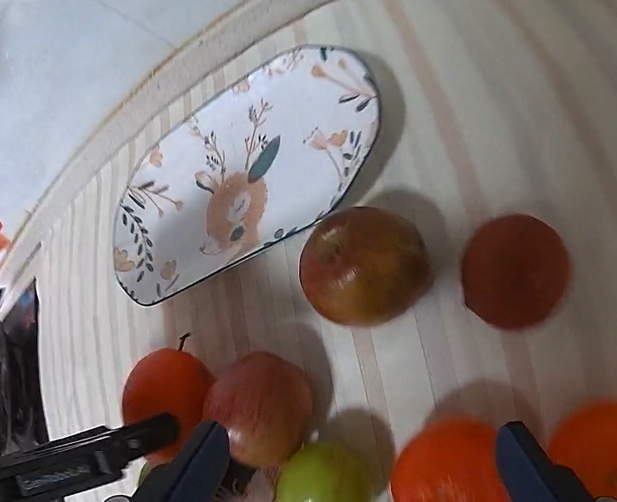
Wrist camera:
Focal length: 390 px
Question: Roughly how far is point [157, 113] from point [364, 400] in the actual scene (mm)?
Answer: The distance is about 380 millimetres.

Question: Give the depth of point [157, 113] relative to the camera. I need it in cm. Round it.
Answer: Somewhere near 41 centimetres.

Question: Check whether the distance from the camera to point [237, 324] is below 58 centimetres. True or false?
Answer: true

